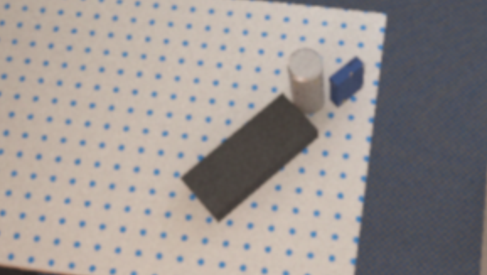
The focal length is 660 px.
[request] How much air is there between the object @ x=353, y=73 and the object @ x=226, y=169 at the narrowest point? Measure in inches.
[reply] 2.2
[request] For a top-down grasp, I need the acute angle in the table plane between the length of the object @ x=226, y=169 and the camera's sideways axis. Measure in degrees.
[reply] 40
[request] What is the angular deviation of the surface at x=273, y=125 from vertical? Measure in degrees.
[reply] 90
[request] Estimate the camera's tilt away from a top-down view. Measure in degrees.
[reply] 22
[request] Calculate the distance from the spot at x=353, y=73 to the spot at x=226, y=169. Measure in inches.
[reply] 9.4
